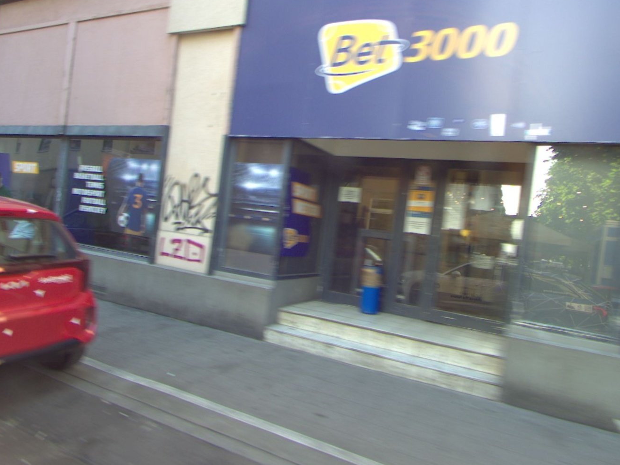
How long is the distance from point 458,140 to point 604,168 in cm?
136

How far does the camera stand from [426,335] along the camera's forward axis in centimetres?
533

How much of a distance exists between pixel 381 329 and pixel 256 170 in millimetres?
2479

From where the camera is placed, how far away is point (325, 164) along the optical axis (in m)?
6.96

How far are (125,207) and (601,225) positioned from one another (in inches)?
243

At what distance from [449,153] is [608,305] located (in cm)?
263

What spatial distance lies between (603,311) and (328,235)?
3.57 metres

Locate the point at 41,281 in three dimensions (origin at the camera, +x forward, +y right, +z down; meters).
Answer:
(3.48, -2.06, 0.36)

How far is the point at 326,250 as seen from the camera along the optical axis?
7001mm

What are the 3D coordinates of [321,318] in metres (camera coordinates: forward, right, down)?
(5.69, 0.13, 1.01)

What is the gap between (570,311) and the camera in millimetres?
4624

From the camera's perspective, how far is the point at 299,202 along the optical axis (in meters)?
6.22

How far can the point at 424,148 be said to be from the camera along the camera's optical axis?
21.0ft

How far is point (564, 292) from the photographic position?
470 centimetres

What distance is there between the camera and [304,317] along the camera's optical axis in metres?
5.79

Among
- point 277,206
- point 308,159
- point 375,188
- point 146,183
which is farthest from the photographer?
point 375,188

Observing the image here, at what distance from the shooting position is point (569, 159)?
185 inches

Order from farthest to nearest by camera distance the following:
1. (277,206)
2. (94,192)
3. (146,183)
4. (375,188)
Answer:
1. (375,188)
2. (94,192)
3. (146,183)
4. (277,206)

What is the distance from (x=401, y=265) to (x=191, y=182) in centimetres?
314

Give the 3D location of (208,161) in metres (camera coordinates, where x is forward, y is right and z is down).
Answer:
(6.34, -1.39, -0.93)

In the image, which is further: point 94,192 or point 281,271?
point 94,192

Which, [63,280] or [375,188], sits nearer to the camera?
[63,280]
